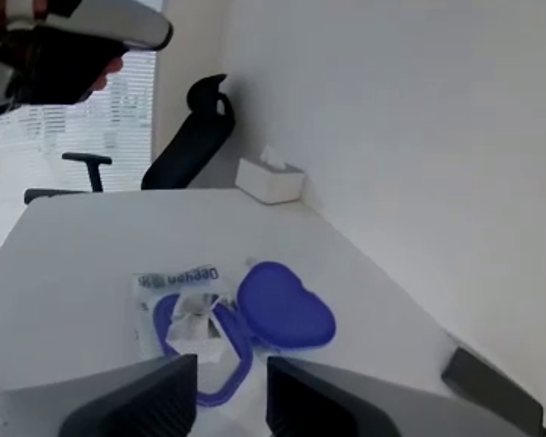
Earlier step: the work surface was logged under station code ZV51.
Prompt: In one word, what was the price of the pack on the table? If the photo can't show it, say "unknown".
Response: Unknown

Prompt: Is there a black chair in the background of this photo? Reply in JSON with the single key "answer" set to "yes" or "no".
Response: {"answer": "yes"}

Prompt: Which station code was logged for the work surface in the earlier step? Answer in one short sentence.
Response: The work surface was logged under station code ZV51.

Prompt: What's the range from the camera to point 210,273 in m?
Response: 0.248 m

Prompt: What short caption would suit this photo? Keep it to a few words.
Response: Open wipes pack on white table

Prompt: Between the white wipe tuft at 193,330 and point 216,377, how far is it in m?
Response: 0.043 m

